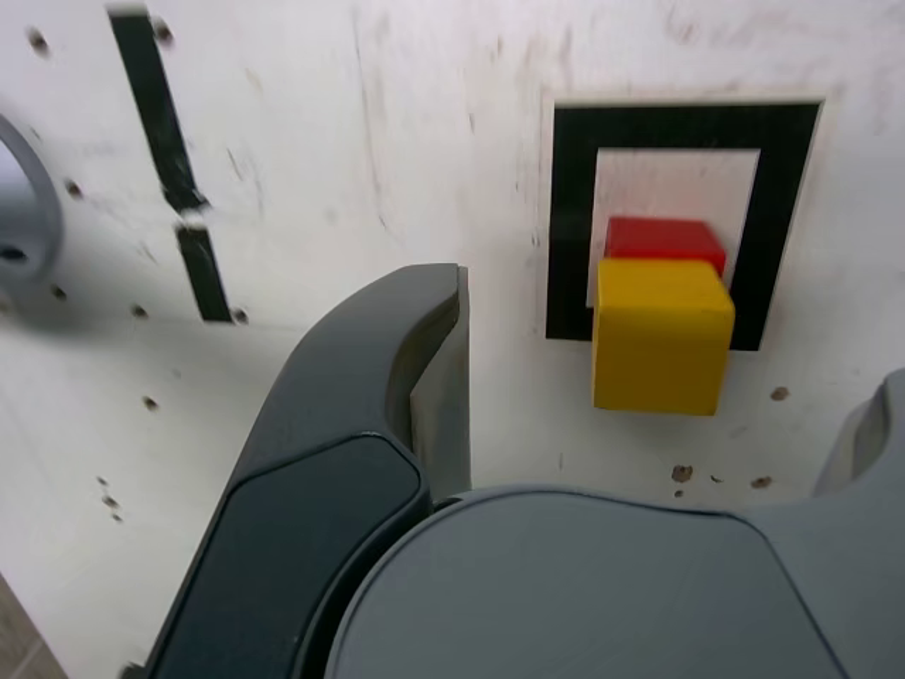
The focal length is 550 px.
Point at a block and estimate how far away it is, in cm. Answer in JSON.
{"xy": [665, 311], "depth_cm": 17.4}
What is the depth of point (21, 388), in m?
0.376
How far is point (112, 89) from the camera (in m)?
0.256
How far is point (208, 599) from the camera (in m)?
0.060
